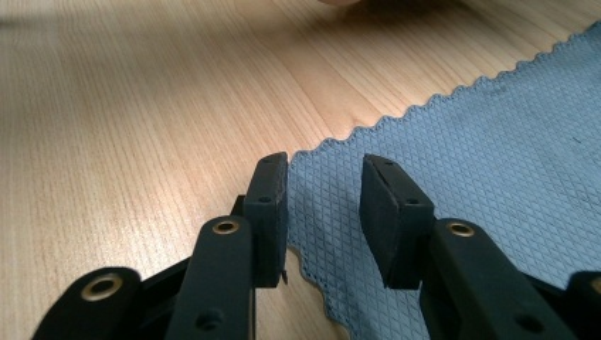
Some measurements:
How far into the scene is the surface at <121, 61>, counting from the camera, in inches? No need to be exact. 6
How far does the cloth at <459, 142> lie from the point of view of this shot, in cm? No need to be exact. 13
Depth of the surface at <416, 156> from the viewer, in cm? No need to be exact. 12
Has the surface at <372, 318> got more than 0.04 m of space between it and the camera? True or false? true
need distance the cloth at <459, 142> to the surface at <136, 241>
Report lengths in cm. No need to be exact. 13
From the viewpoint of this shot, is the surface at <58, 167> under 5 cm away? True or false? false
